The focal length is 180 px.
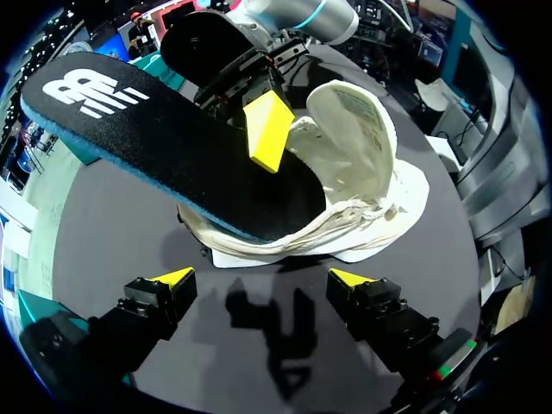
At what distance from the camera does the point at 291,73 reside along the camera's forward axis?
405 mm

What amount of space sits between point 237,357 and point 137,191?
29.7 centimetres

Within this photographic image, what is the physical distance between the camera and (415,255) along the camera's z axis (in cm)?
18.2

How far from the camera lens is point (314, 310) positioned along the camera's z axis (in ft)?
0.56

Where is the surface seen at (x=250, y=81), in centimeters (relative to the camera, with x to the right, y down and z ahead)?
(-1.4, -9.2, 11.1)

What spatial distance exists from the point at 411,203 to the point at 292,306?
17.4 cm

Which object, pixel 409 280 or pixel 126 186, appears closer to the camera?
pixel 409 280

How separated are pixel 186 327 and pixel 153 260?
9.9 cm

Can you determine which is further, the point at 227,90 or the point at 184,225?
the point at 184,225

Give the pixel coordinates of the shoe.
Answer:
(362, 155)

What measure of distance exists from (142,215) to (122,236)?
0.182 ft

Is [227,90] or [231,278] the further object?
[231,278]

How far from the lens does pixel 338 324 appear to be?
0.16 metres

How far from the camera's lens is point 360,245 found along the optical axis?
16.1cm

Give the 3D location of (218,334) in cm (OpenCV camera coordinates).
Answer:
(-5.8, 14.4, 16.3)

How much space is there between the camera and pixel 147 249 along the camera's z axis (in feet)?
0.69

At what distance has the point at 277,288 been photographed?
18.5 centimetres

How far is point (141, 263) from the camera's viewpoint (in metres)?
0.20
